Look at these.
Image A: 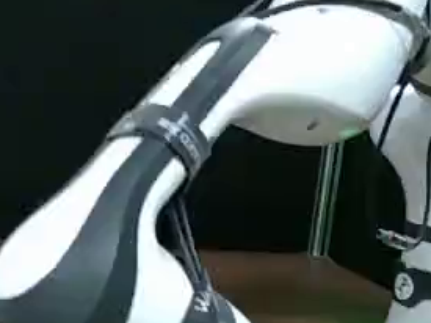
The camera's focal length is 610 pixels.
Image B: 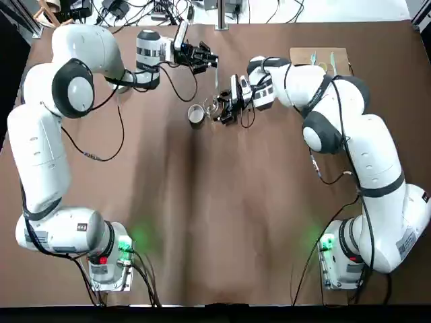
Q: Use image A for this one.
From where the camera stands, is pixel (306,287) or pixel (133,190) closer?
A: Pixel (133,190)
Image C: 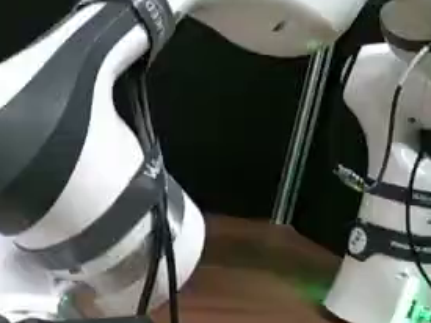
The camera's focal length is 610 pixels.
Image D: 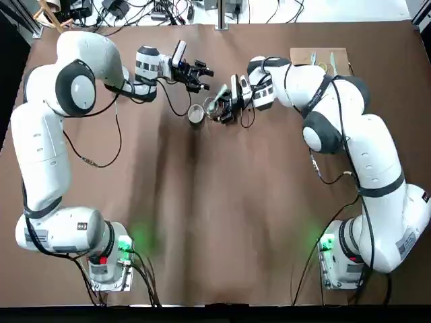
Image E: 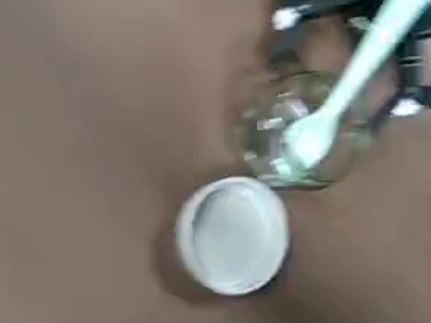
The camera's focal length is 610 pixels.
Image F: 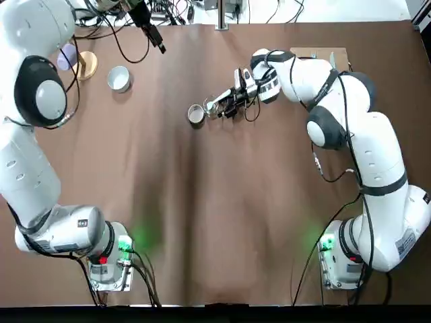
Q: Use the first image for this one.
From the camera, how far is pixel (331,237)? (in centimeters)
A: ~133.4 cm
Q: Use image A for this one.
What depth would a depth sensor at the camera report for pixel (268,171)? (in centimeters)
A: ~129.0 cm
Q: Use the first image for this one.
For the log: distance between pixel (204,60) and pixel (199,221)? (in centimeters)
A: ~90.9 cm
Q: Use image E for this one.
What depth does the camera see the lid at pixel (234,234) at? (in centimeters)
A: ~44.7 cm
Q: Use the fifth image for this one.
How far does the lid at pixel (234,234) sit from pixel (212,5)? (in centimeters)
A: ~17.2 cm
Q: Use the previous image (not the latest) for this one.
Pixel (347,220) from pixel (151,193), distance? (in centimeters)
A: ~17.5 cm
